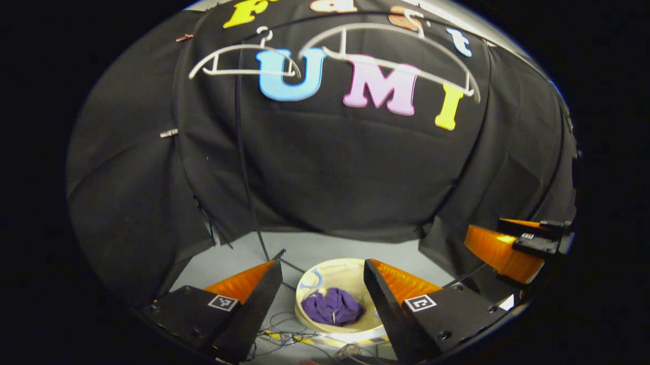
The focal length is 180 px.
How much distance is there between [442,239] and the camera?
938mm

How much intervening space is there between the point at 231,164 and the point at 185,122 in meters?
0.397

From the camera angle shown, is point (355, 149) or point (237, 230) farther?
point (237, 230)

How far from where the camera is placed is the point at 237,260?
876 mm

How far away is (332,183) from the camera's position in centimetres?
82.0

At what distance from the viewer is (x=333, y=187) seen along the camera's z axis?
0.836m

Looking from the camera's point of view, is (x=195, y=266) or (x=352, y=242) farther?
(x=352, y=242)

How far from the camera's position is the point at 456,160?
2.380ft

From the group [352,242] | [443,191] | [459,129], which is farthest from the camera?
[352,242]

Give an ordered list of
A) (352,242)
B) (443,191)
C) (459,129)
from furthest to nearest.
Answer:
(352,242) → (443,191) → (459,129)

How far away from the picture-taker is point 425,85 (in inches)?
20.26

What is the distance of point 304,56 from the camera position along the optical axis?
517 millimetres

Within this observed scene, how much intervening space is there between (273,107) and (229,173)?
1.638ft

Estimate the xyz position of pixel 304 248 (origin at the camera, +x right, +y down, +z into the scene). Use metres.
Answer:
(-0.133, 0.488, 1.047)

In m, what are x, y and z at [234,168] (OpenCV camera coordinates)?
(-0.495, -0.086, 0.863)

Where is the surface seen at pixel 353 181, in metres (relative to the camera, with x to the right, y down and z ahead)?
(0.133, -0.003, 0.809)

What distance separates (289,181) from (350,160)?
1.033ft

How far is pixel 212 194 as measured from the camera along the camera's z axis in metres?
0.922

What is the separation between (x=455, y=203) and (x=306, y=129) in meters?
1.038

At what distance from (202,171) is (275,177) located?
49.4cm

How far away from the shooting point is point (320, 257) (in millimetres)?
1004

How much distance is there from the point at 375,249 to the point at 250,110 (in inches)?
47.21

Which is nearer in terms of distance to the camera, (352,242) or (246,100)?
(246,100)
